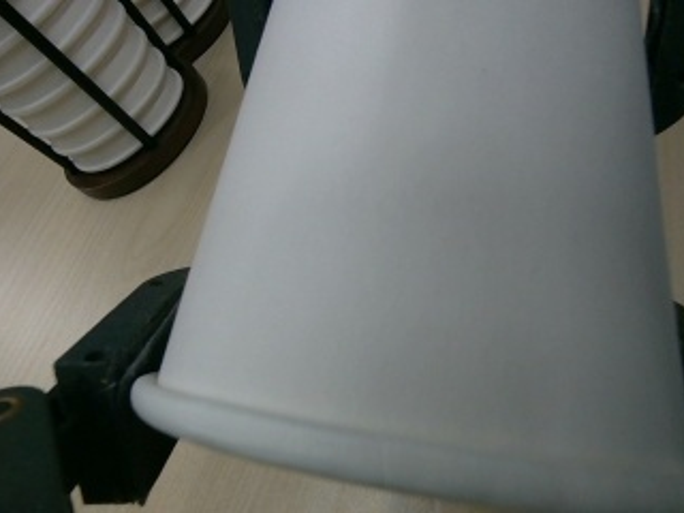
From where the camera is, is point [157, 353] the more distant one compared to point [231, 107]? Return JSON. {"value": false}
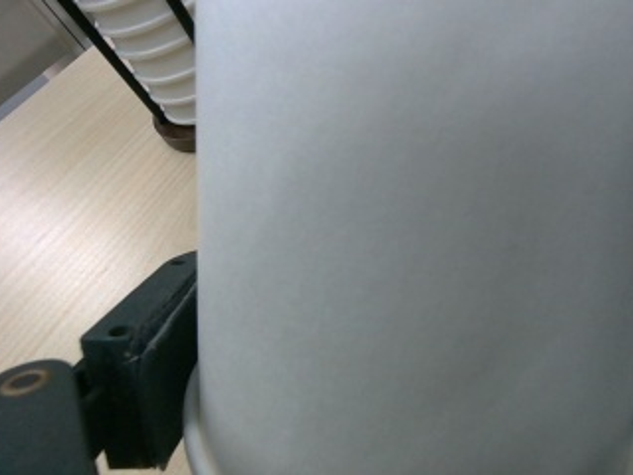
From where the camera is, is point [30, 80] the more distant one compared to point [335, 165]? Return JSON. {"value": true}
